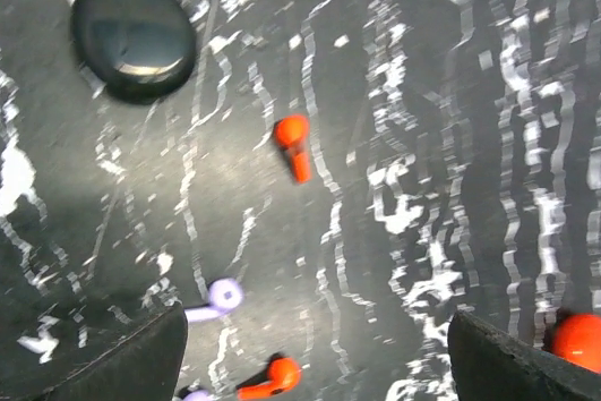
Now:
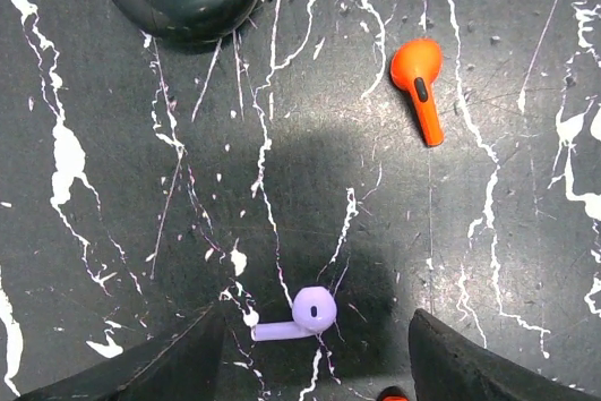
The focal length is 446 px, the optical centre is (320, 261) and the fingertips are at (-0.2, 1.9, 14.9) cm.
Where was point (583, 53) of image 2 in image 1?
[379, 135]
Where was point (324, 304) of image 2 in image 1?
[234, 291]
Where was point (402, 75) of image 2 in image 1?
[284, 137]
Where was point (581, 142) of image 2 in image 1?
[383, 185]
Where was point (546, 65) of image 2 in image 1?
[360, 139]
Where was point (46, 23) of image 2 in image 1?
[6, 67]
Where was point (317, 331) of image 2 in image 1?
[227, 312]
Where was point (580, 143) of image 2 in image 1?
[382, 186]
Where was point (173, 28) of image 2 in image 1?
[127, 86]
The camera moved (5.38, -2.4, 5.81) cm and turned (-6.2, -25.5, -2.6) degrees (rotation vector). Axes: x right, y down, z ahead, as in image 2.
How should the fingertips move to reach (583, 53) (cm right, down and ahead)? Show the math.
In image 1: (379, 135)
Lens distortion: too large to triangulate
Depth ≈ 14.5 cm
Right of the camera ≈ 8.7 cm
Down from the camera ≈ -6.9 cm
From the fingertips = (right, down, depth) - fingertips = (8.7, -6.9, 14.5) - (-0.2, 1.9, 14.9) = (8.9, -8.8, -0.4) cm
Would the fingertips close on that exact spot? no
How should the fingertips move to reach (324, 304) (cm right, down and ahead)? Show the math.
In image 1: (234, 291)
Lens distortion: small
With the camera's turn undone = (234, 291) rotated by (6.2, 25.5, 2.6) degrees = (436, 243)
Parallax in x = 436 - 324 = 112 px
Pixels from centre = 436 - 320 = 116 px
Depth = (focal length × move right - pixels from centre × move ahead) / parallax = (446 × 5.38 - 116 × 5.81) / 112 = (2399.48 - 673.96) / 112 = 1725.52 / 112 = 15.4 cm
Right of the camera = (x - centre x) × depth / focal length = (324 - 320) × 15.4 / 446 = 0.1 cm
Down from the camera = (y - centre y) × depth / focal length = (304 - 261) × 15.4 / 446 = 1.5 cm
From the fingertips = (right, down, depth) - fingertips = (0.1, 1.5, 15.4) - (-0.2, 1.9, 14.9) = (0.3, -0.4, 0.5) cm
Would the fingertips close on that exact spot? maybe
